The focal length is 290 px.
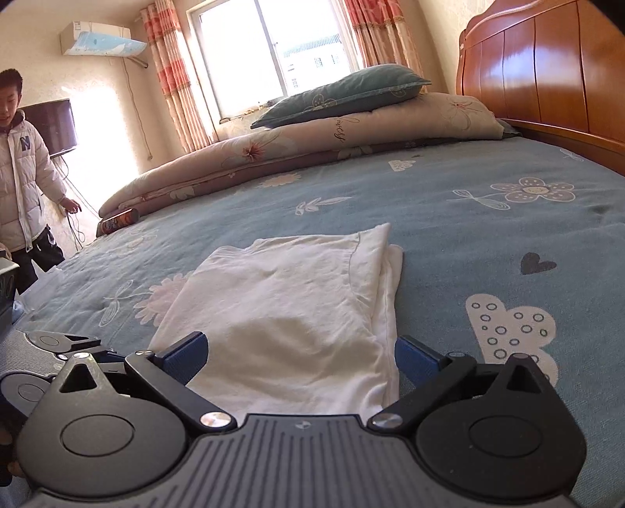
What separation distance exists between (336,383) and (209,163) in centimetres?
108.9

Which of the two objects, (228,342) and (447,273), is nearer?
(228,342)

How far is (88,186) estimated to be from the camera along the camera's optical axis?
5.590 feet

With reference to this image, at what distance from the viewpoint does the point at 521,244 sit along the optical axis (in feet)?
0.798

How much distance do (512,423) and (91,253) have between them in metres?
1.188

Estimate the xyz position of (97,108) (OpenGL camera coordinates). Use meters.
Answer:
(-1.737, 1.353, -1.734)

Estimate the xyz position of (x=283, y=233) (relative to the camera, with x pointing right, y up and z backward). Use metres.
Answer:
(-0.031, 0.055, -0.462)

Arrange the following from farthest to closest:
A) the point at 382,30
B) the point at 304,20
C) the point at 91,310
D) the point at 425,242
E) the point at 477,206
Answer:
the point at 304,20 > the point at 382,30 > the point at 91,310 > the point at 477,206 > the point at 425,242

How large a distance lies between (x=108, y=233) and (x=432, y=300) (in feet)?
4.467

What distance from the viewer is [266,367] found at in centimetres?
20.0

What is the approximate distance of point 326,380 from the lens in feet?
0.584

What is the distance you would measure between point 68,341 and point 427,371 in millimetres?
259

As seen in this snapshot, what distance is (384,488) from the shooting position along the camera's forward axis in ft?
0.126

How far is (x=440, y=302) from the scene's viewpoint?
220mm

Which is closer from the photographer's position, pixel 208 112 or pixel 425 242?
pixel 425 242

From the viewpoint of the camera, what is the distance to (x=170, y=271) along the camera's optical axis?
464 millimetres

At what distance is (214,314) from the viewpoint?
0.837 feet

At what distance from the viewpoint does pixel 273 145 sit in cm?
97.2

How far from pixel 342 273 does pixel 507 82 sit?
1.138 metres

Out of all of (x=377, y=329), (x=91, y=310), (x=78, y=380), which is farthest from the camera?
(x=91, y=310)

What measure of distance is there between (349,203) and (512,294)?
0.347 m

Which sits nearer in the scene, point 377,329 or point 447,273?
point 377,329

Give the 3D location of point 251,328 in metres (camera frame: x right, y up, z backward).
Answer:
(-0.040, -0.047, -0.224)
